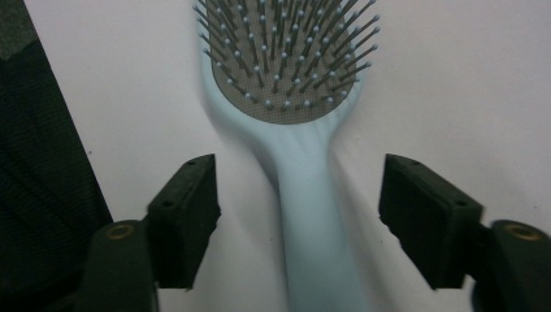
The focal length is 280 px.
Is the spot at pixel (x=174, y=239) set back farther from the camera than the brush at pixel (x=295, y=83)? (yes/no)
=> No
Distance from camera to the spot at pixel (x=402, y=256) minus distance to the spot at pixel (x=187, y=268): what is it? Tell me briefly.
=> My estimate is 5.6 cm.
Tell me how far it is between the spot at pixel (x=130, y=172) and the brush at pixel (x=295, y=83). Tell me briefly.
=> Looks like 8.6 cm.
